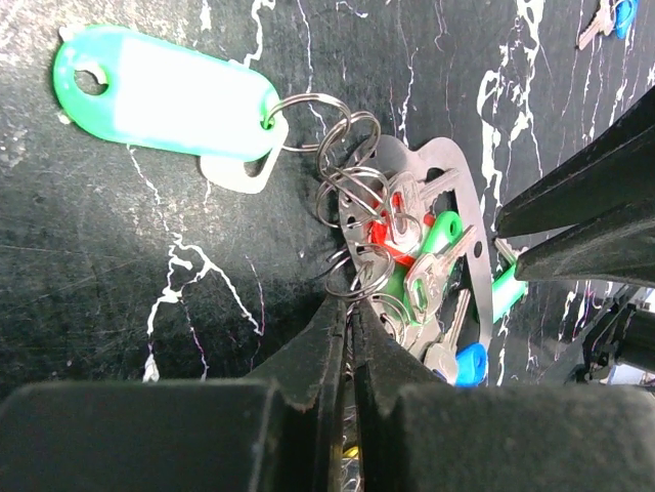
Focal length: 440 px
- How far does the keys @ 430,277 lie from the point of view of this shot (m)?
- About 0.170 m from the camera.
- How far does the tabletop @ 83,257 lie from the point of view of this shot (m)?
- About 0.096 m from the camera.
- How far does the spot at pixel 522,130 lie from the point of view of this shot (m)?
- About 0.219 m from the camera.
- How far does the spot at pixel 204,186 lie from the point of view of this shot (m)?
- About 0.111 m from the camera.
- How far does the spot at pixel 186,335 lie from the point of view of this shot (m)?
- About 0.116 m from the camera.
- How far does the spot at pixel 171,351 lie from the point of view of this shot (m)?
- About 0.114 m from the camera.
